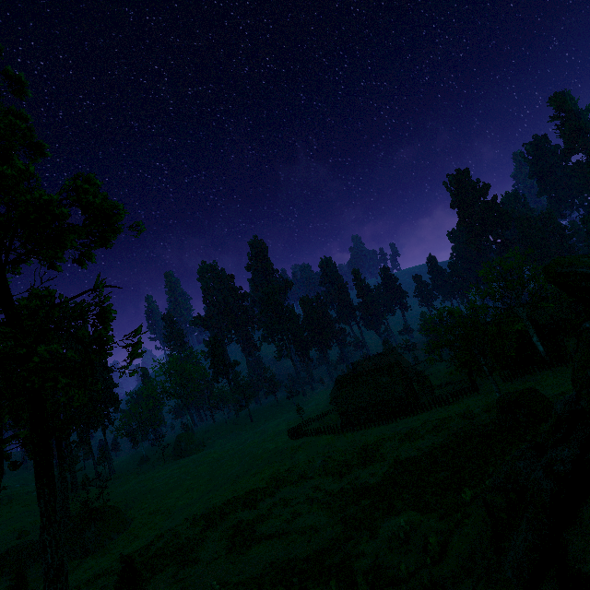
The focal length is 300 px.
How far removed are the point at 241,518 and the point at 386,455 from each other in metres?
14.9

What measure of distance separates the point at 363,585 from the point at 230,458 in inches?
1898

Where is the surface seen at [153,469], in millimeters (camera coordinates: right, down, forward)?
(-31420, 38788, 65500)

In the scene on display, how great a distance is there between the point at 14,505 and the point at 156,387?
32255 millimetres

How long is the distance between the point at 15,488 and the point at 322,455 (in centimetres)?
8352

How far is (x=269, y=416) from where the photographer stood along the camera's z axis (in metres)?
79.3

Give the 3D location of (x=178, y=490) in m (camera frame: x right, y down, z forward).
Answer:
(-16.97, 28.51, 42.94)

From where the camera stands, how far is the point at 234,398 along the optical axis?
79.0 m

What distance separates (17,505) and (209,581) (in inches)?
2735

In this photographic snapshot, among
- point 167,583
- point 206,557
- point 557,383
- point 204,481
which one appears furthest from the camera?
point 204,481

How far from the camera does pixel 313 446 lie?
37.6 meters

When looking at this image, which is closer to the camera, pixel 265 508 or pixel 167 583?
pixel 167 583

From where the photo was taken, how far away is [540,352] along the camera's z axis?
132 ft

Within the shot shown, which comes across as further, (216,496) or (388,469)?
(216,496)

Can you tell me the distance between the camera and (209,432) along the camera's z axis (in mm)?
76688

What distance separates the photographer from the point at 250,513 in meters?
26.8

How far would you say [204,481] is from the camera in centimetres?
4366

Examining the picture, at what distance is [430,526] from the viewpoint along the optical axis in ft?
41.1

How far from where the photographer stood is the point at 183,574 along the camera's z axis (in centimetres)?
1995

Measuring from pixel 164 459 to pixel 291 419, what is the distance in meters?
30.2

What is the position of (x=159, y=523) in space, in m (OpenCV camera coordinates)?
(-15.43, 25.89, 33.47)

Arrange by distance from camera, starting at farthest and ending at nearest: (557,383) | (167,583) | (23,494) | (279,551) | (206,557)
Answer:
1. (23,494)
2. (557,383)
3. (206,557)
4. (167,583)
5. (279,551)

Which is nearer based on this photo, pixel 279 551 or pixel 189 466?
pixel 279 551
